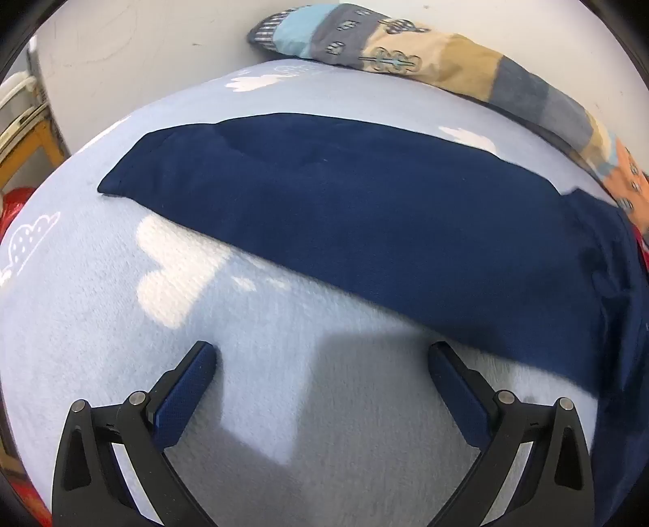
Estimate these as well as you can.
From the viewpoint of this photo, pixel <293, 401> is 10.4 centimetres away.
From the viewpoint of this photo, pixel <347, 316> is 12.8 centimetres away.
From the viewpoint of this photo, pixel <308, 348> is 11.9 centimetres away.
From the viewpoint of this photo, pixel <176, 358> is 11.4 centimetres away.
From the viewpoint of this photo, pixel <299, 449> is 9.1 centimetres away.
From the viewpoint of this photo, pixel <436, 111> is 31.6 centimetres away.
